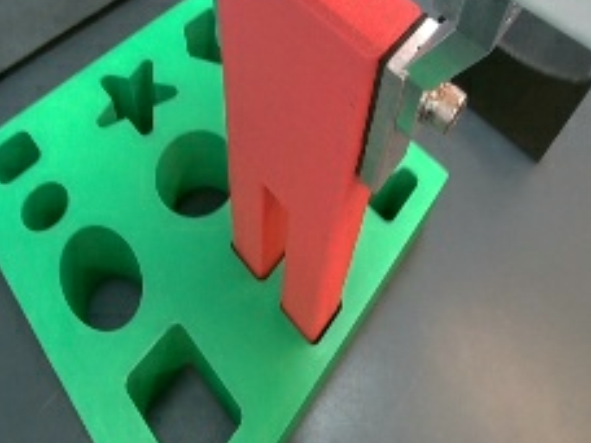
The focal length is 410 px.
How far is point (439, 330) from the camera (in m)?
0.276
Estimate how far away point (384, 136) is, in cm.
11.6
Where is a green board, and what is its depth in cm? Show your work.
Location: (92, 185)
Endpoints: (9, 122), (330, 367)
Span in pixels = √((330 − 9)² + (367 − 122)²) = 404 px
Actual span ≈ 23.9 cm
Distance from the camera = focal length × actual span ÷ span in pixels = 410 × 23.9 ÷ 404 = 24.3 cm
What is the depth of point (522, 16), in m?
0.410
